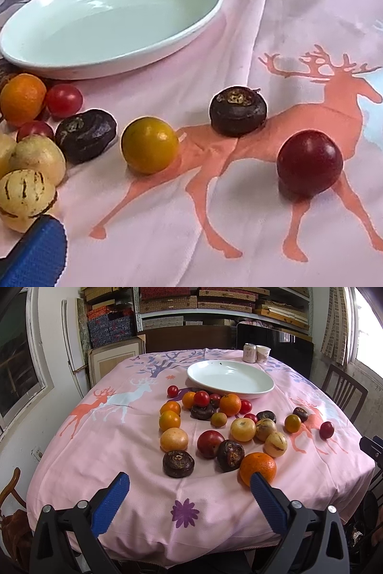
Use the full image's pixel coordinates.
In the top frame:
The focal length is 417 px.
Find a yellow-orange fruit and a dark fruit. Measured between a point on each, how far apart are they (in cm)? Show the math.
Yellow-orange fruit: at (150, 144), depth ≈ 26.1 cm
Dark fruit: at (238, 111), depth ≈ 29.4 cm
Offset across the image ≈ 6.0 cm
Depth offset = 29.4 - 26.1 = 3.3 cm
Distance = √(offset across the image² + depth offset²) = √(6.0² + 3.3²) = 6.8 cm
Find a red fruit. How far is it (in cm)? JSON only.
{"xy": [309, 164], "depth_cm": 23.1}
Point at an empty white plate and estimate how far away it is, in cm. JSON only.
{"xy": [112, 19], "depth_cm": 47.4}
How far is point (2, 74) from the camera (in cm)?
36.9
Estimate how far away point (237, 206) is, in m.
0.238
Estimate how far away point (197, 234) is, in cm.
22.2
